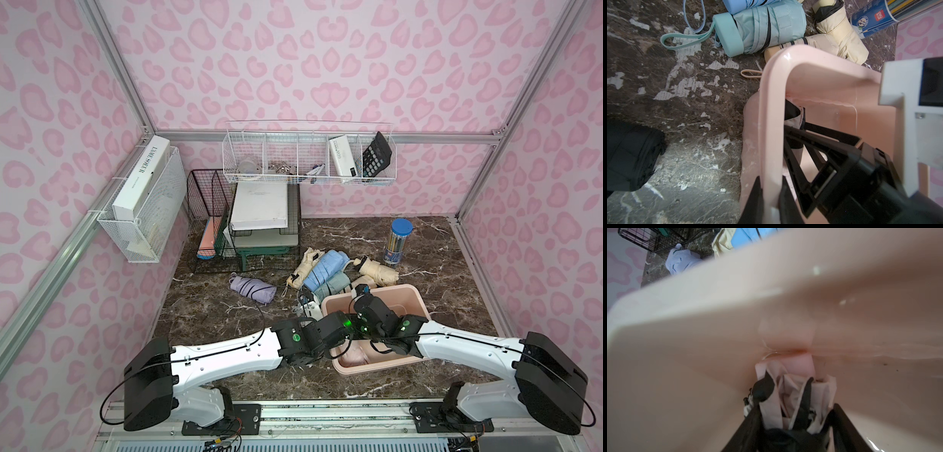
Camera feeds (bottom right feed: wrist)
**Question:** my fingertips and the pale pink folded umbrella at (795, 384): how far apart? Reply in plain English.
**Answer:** The separation between the fingertips and the pale pink folded umbrella at (795, 384) measures 0.024m.

